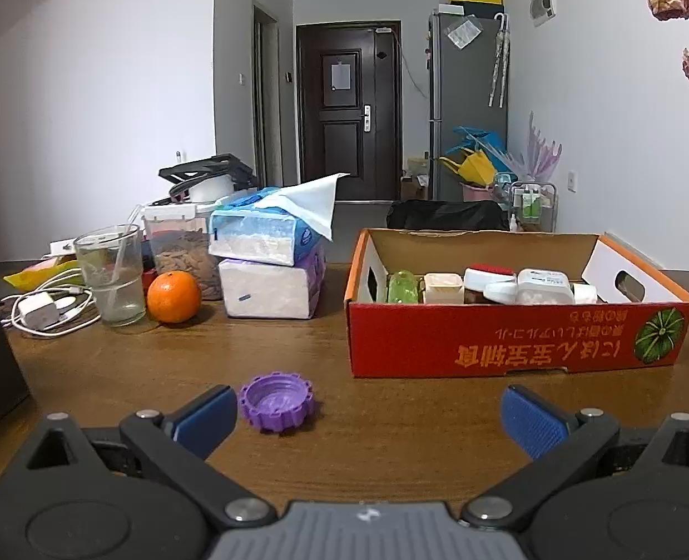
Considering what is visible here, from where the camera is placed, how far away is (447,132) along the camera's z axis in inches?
109.86

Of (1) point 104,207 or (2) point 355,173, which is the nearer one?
(1) point 104,207

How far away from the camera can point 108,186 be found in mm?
2701

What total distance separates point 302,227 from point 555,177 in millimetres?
1901

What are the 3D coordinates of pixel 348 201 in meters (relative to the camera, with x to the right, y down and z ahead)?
(0.040, -0.907, 4.774)

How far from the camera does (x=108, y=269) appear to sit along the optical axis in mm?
429

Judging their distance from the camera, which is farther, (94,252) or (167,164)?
(167,164)

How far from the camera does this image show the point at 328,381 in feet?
1.134

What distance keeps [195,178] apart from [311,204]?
146mm

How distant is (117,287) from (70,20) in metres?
3.309

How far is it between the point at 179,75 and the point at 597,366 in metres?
2.852

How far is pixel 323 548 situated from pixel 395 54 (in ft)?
15.952

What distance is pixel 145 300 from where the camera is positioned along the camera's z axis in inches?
19.90

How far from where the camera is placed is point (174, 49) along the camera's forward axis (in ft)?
7.613

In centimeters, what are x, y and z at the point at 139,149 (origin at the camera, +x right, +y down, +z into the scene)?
(-145.1, -91.3, 258.5)

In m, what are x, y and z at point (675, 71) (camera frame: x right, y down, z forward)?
(0.949, -0.619, 0.806)

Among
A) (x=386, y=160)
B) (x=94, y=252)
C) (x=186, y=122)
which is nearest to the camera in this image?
(x=94, y=252)

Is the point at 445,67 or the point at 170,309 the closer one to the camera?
the point at 170,309

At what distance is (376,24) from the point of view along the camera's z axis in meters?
4.031

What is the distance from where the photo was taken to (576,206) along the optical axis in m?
1.651

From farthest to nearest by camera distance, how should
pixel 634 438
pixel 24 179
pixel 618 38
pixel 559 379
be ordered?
pixel 24 179 → pixel 618 38 → pixel 559 379 → pixel 634 438

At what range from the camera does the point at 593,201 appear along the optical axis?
1484mm

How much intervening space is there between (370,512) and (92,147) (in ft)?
10.964
